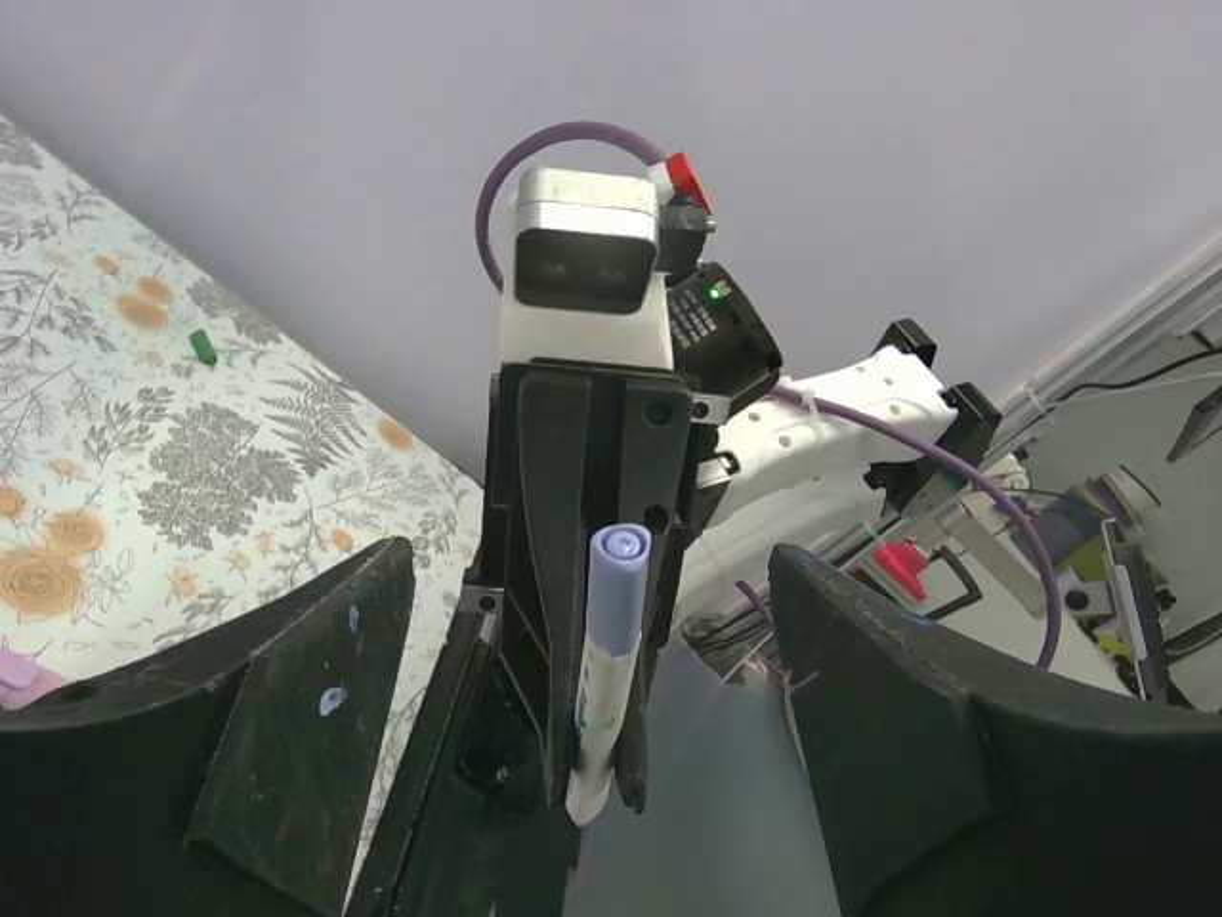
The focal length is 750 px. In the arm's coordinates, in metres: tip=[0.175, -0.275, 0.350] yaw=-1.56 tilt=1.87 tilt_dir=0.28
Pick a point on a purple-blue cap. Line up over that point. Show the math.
Purple-blue cap: at (617, 581)
Where the gripper would land: (589, 555)
Offset right in the image ≈ 0.007 m
Offset up in the image ≈ -0.002 m
Image right, in the arm's axes = (cos(yaw), sin(yaw)) = (cos(-1.56), sin(-1.56)) = (0.011, -1.000)
Image up, in the arm's axes = (-sin(yaw), cos(yaw)) = (1.000, 0.011)
Move = offset right × image right + offset up × image up = 0.007 × (0.011, -1.000) + (-0.002) × (1.000, 0.011) = (-0.002, -0.007) m
Target = tip + move = (0.175, -0.275) + (-0.002, -0.007) = (0.173, -0.282) m
Length of the move = √((-0.002)² + (-0.007)²) = 0.007 m
Lined up to begin with (within 0.02 m)? 0.007 < 0.02, so yes
